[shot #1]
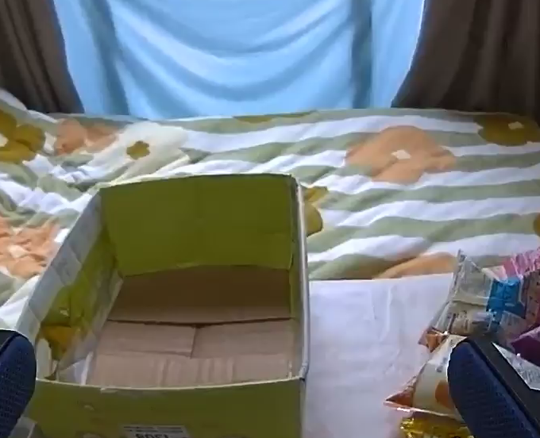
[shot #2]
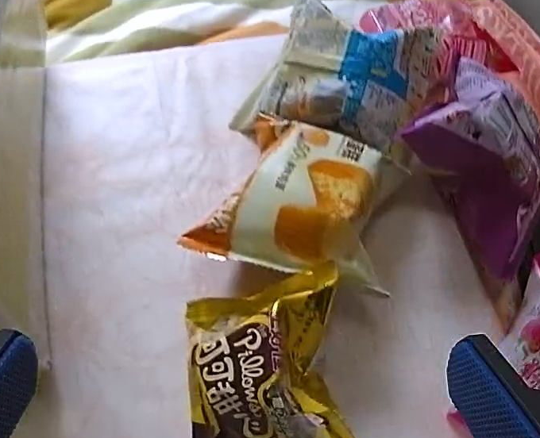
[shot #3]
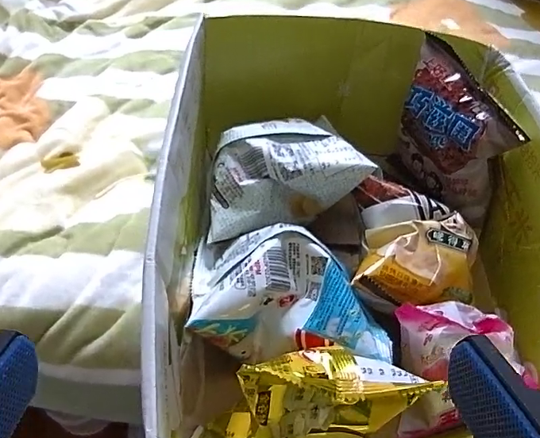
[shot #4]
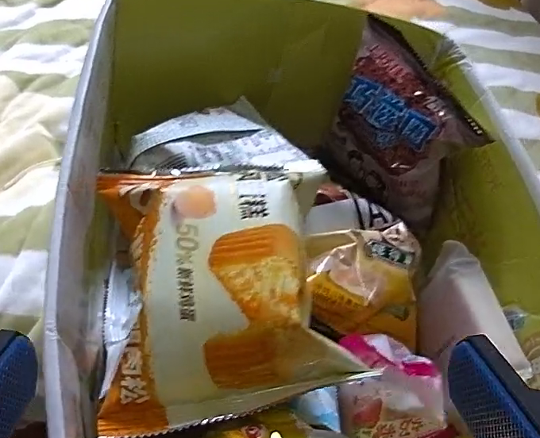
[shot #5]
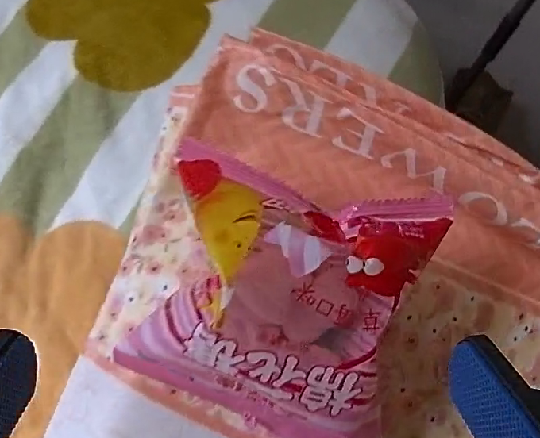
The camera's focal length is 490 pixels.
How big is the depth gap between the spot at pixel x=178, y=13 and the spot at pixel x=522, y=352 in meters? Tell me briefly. 0.3m.
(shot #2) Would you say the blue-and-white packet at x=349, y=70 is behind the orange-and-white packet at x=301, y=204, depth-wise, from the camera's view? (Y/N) Y
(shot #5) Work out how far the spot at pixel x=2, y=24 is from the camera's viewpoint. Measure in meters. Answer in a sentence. It's roughly 0.5m from the lens.
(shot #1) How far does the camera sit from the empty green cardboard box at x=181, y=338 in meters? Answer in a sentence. It's 0.5m away.
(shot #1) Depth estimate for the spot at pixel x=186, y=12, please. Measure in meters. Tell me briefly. Maybe 1.5m.
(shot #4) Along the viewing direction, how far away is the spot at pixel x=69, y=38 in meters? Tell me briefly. Roughly 0.7m from the viewpoint.
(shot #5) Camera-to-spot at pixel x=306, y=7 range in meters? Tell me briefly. Close to 0.5m.
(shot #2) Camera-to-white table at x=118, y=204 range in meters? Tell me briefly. 0.3m or so.
